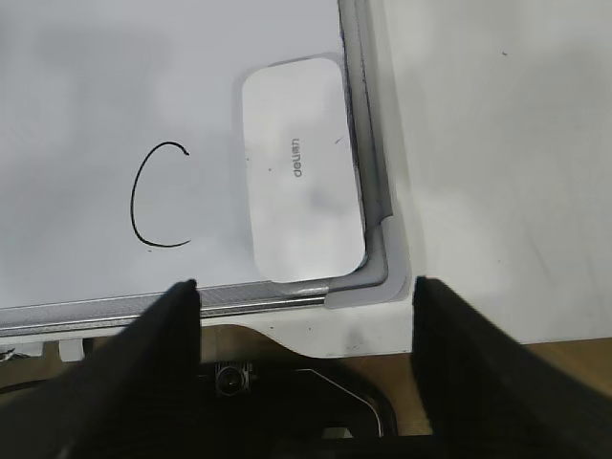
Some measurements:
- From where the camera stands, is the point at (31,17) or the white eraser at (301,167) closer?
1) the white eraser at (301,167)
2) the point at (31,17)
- 1
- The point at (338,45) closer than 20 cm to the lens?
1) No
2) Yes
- 1
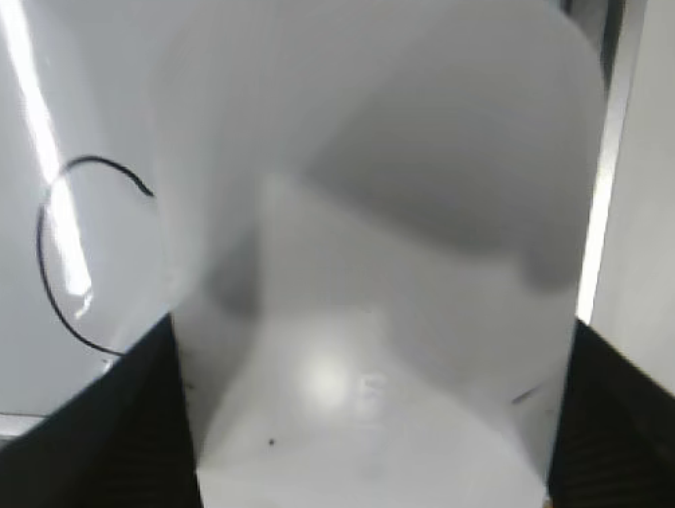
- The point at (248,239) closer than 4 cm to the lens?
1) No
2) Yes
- 1
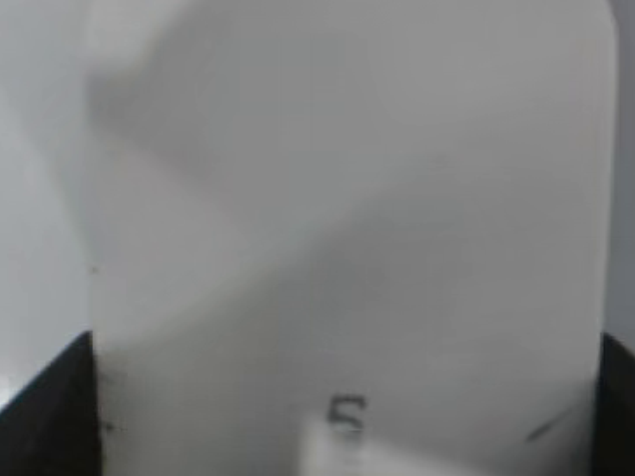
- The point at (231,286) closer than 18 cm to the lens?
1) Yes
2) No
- 1
